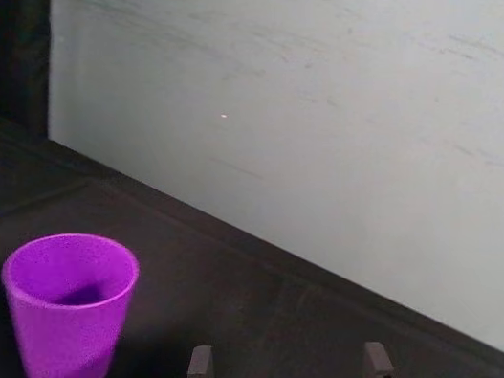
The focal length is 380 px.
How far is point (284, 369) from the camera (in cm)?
29.2
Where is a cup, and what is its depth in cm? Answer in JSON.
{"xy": [68, 281], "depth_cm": 23.0}
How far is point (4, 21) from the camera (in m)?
0.696
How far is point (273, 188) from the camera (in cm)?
74.9
